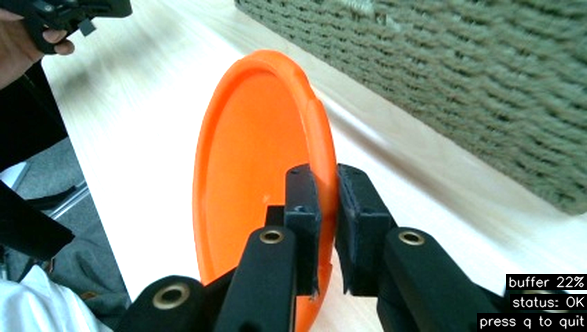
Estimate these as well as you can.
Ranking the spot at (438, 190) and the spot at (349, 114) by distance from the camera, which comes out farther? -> The more distant is the spot at (349, 114).
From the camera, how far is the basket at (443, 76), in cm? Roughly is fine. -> Its depth is about 17 cm.
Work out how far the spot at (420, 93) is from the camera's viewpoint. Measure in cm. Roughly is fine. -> Estimated at 20 cm.
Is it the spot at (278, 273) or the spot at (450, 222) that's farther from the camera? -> Farther: the spot at (450, 222)
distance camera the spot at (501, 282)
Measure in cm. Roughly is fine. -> Roughly 16 cm.
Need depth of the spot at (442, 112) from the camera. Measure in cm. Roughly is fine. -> Its depth is about 20 cm.
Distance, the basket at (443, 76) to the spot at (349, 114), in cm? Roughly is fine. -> 8 cm or so.
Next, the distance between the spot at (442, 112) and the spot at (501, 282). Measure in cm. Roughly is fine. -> Roughly 11 cm.
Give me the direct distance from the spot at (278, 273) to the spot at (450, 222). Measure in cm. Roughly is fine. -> That's roughly 16 cm.
